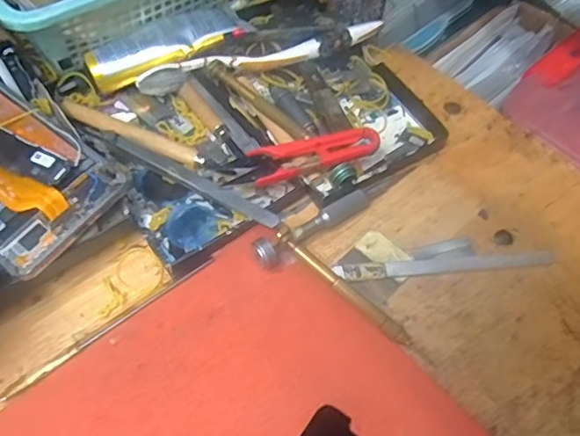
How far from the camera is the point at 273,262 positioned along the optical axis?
0.295m

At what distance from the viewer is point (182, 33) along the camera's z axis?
36.0cm

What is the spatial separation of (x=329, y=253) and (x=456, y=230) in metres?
0.081

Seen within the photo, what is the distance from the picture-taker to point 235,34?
367mm

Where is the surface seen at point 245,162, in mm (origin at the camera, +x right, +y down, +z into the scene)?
(-28, -35, 327)

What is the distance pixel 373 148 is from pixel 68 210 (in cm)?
18.0

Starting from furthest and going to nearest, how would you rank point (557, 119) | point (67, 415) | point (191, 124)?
point (557, 119) > point (191, 124) > point (67, 415)

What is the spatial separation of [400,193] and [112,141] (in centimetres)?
18.9

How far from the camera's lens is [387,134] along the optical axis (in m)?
0.365

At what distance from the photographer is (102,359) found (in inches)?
10.75

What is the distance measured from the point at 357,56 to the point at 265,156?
124 millimetres

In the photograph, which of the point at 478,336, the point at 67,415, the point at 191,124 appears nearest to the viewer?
the point at 67,415

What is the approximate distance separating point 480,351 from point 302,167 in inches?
5.73

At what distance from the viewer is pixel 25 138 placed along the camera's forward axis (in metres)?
0.291

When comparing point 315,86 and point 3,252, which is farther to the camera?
point 315,86

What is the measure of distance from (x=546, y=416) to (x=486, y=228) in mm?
113

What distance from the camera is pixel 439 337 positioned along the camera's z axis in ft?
0.955

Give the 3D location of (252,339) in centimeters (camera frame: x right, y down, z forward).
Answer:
(-2.0, 6.6, 28.2)

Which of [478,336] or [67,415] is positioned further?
[478,336]

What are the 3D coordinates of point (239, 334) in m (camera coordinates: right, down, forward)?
(-0.027, 0.063, 0.285)

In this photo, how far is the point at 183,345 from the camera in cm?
28.1

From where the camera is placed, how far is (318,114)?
362 millimetres

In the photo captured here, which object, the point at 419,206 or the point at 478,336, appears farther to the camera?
the point at 419,206
